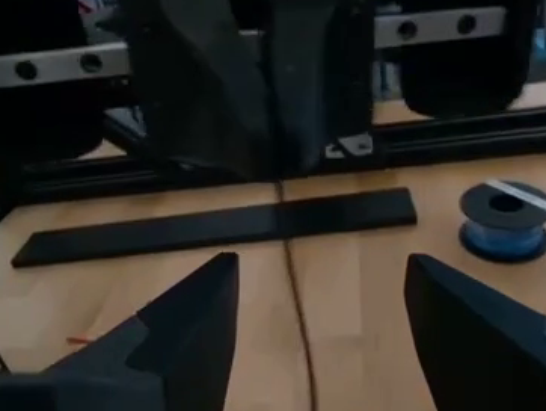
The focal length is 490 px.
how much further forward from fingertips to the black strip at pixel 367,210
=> 33.0 centimeters
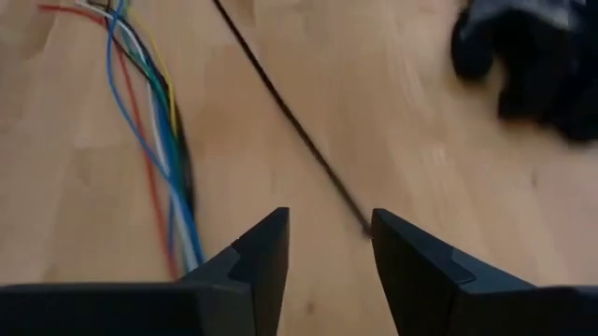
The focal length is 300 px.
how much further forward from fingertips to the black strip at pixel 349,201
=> 8.3 centimeters
